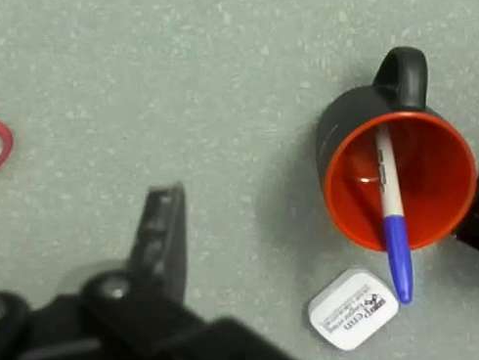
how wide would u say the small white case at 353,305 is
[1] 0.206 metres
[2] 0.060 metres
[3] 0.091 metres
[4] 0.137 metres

2

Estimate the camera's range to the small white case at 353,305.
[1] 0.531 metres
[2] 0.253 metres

1

